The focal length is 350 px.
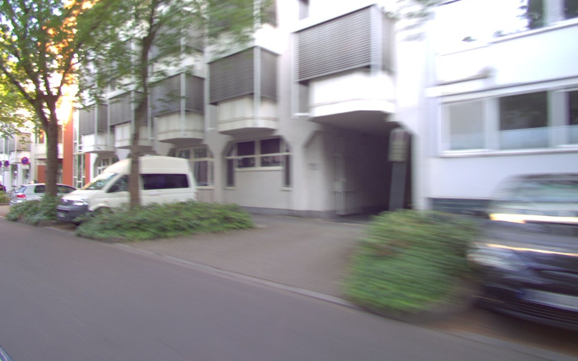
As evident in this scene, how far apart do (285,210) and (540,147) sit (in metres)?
8.33

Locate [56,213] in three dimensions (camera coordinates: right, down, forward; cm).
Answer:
(-761, 104, 1123)

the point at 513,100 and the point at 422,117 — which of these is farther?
the point at 513,100

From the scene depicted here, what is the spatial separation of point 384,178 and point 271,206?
6014mm

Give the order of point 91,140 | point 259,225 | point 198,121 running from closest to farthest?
point 259,225, point 198,121, point 91,140

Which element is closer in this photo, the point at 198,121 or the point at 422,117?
the point at 422,117

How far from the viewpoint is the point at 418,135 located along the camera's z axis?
16.4 m

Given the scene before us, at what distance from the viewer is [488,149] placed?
31.0 ft

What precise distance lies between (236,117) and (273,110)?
58.9 inches

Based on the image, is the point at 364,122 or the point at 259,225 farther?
the point at 364,122

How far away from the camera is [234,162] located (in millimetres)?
15830

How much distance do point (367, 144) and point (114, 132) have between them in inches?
647

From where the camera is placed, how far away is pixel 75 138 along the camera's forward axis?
2832 cm

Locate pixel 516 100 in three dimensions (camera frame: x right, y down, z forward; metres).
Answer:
(7.17, -2.46, 11.47)

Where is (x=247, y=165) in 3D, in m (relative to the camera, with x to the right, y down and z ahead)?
(-2.09, -0.73, 17.73)

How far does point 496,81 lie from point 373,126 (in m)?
4.75

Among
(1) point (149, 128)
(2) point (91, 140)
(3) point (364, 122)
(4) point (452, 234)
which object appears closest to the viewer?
(4) point (452, 234)

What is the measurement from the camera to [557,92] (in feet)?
34.7

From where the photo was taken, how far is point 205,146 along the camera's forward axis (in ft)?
56.4

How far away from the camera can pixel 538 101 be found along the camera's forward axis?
37.7 ft

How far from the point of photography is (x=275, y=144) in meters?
14.3

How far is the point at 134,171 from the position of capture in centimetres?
984

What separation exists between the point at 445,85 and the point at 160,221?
866cm
